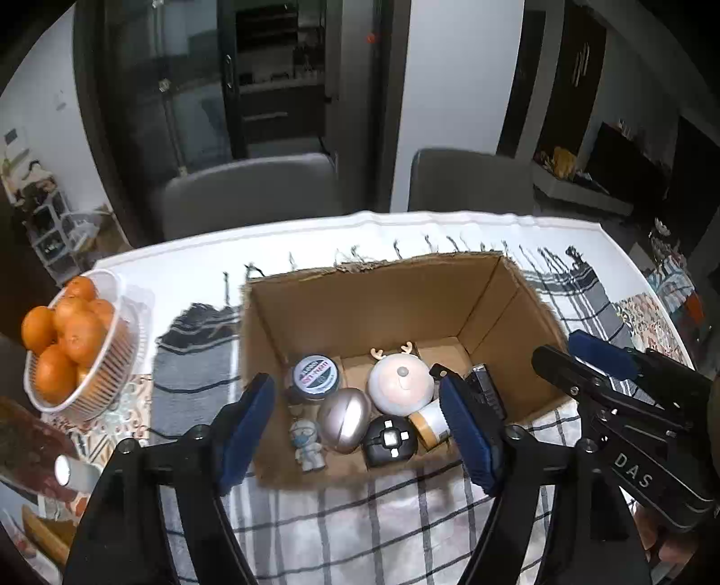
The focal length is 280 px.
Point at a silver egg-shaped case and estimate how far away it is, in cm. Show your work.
Location: (344, 418)
Endpoints: (318, 410), (367, 427)
Size in pixels = √((367 - 318)² + (427 - 410)²) = 52 px
True size ≈ 4.8 cm
Distance = focal length × true size / size in pixels = 280 × 4.8 / 52 = 25.8 cm
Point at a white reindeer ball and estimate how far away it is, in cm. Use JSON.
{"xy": [400, 382], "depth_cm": 27.0}
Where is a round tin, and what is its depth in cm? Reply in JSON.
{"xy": [314, 375], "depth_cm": 27.4}
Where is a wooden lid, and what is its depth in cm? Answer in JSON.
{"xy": [425, 429], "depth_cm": 23.6}
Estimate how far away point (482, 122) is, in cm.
108.8
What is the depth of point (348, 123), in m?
1.245
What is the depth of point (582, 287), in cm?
43.3
